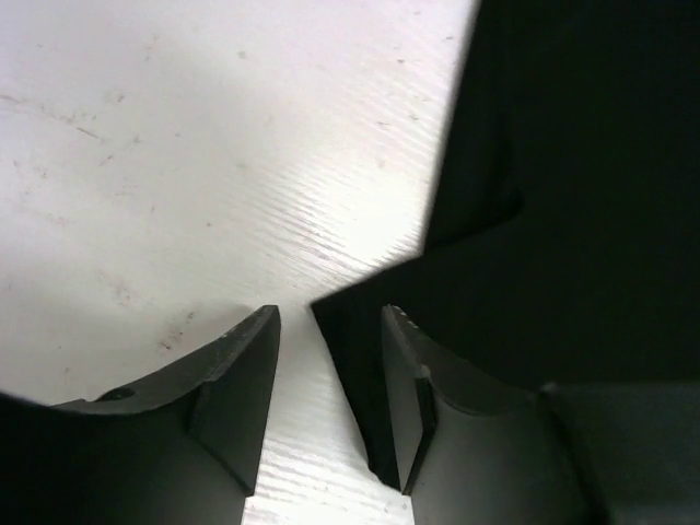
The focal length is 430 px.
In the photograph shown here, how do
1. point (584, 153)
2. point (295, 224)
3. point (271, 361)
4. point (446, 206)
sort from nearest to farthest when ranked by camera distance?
1. point (271, 361)
2. point (295, 224)
3. point (446, 206)
4. point (584, 153)

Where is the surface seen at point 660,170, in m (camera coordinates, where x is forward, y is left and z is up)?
(0.231, -0.174, 0.054)

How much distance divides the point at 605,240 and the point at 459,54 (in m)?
0.119

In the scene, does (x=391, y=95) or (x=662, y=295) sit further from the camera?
(x=662, y=295)

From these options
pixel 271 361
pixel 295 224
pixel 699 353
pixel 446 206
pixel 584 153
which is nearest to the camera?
pixel 271 361

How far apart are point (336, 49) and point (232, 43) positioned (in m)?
0.041

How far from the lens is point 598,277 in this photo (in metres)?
0.215

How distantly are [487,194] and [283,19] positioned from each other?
112 millimetres

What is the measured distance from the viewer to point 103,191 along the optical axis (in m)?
0.142

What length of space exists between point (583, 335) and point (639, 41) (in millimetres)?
159

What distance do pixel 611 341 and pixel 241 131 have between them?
0.206 meters

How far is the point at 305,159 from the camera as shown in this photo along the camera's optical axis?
0.166 m

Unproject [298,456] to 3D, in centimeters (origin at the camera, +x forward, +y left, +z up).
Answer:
(16.6, 1.7, -7.4)

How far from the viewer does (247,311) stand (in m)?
0.159

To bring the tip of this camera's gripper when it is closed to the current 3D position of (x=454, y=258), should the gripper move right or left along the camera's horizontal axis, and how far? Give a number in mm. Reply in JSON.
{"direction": "right", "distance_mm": 54}

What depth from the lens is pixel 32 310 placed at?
5.32 inches

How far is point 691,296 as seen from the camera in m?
0.237

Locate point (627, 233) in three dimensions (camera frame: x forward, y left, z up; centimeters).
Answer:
(22.2, -15.0, 1.8)

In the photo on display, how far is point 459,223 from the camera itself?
189 mm

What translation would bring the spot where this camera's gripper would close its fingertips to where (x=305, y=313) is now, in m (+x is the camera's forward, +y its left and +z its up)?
(0.017, 0.009, -0.001)

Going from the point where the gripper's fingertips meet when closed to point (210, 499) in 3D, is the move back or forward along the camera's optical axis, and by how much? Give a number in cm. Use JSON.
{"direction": "back", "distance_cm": 7.2}

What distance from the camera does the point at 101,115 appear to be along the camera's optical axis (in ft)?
0.464

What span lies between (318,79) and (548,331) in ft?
0.511

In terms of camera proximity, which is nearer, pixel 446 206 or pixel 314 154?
pixel 314 154

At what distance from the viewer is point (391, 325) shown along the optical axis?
0.122 m

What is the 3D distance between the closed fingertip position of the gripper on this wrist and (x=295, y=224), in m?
0.039

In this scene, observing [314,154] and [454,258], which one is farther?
[454,258]
